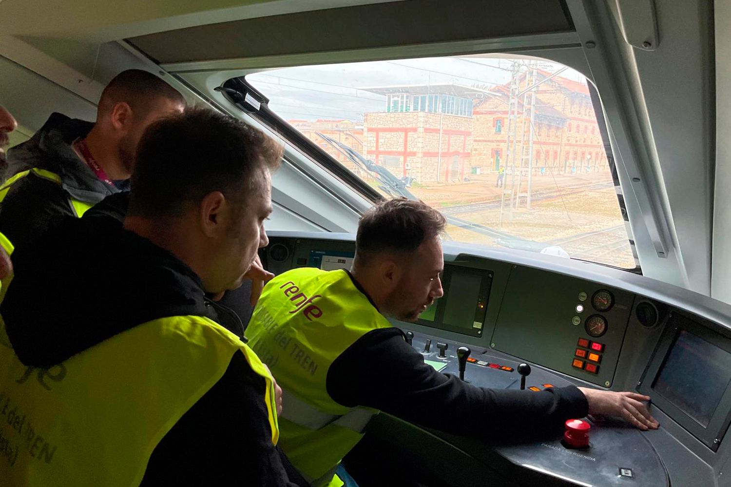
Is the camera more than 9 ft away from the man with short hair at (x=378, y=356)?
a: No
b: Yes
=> a
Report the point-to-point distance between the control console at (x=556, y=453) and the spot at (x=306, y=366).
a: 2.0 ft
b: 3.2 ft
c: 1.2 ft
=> a
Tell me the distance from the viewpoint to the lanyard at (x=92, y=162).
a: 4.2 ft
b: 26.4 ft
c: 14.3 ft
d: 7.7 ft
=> d
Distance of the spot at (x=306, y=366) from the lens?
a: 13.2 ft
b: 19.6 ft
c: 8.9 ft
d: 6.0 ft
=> d
